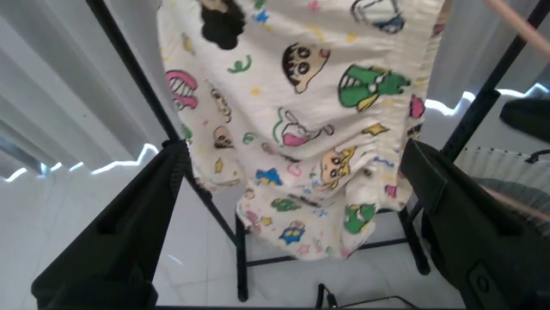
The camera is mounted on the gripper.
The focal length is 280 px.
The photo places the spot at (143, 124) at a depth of 1.4 m.
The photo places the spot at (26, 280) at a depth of 1.2 m.
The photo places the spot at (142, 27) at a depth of 1.0 m.
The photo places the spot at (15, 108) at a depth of 1.2 m.
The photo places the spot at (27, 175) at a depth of 1.5 m.
